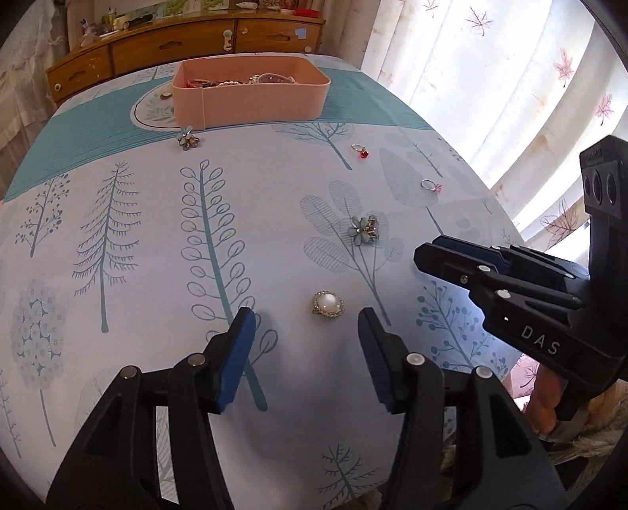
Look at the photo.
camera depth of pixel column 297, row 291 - 14cm.
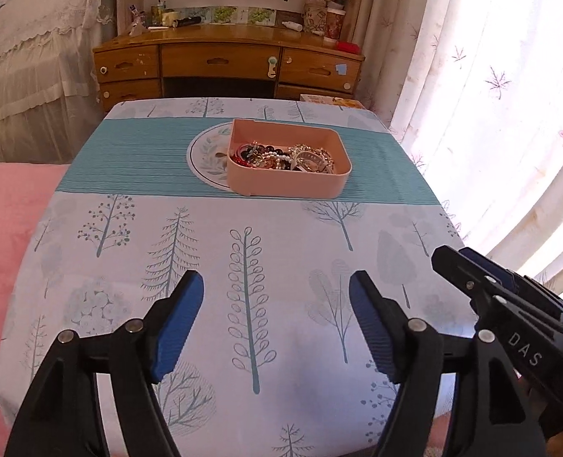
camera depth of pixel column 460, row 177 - 48cm.
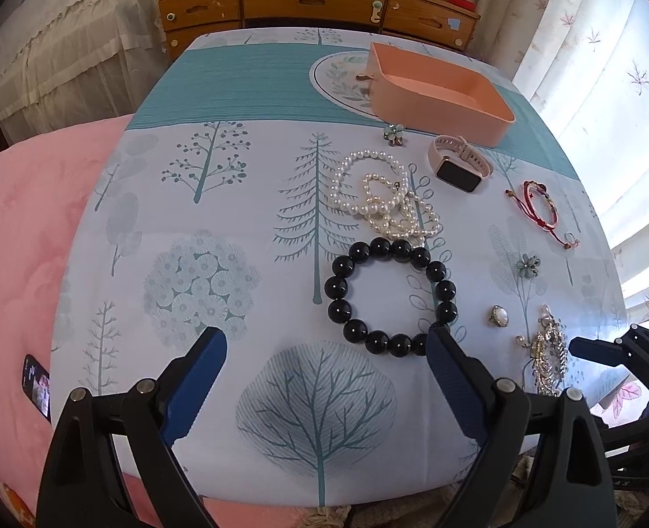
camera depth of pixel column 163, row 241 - 18cm.
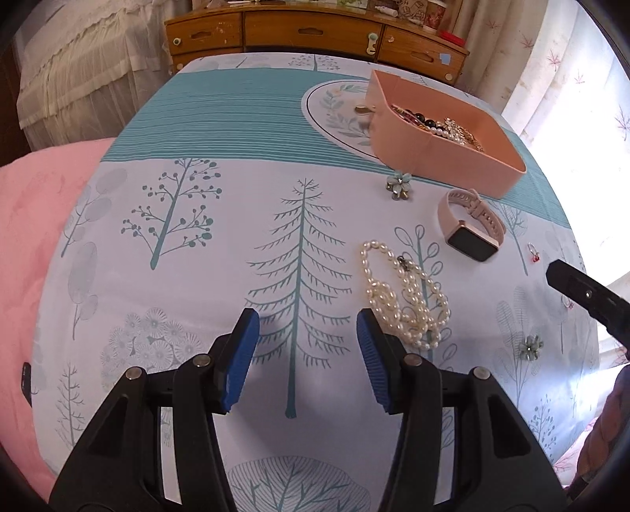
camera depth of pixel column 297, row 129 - 21cm.
